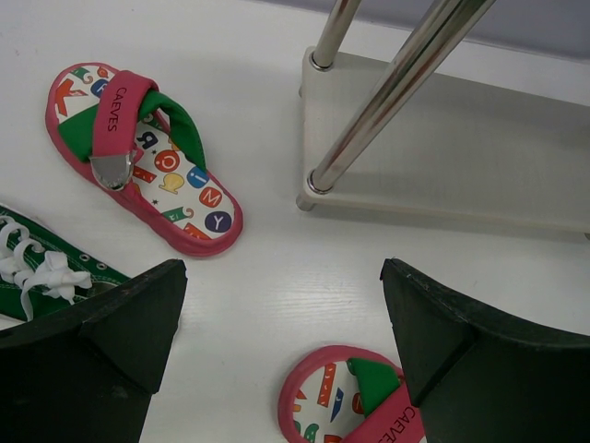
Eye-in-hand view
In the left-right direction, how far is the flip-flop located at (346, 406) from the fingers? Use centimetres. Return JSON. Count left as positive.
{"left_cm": -5.4}
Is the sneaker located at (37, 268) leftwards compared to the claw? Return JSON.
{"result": true}
